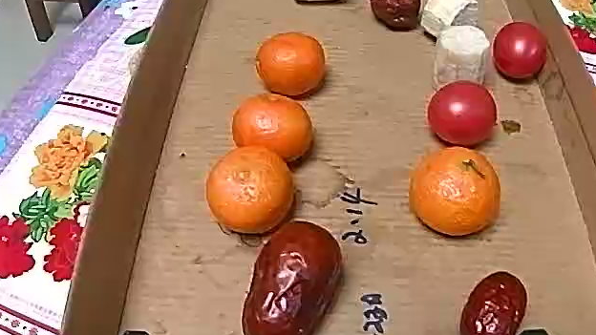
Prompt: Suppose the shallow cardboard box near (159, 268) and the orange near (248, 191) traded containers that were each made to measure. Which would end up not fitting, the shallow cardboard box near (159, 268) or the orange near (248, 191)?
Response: the shallow cardboard box

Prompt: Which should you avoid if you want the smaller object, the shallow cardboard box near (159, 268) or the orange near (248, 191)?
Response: the shallow cardboard box

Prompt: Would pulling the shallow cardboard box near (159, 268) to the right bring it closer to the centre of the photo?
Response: yes

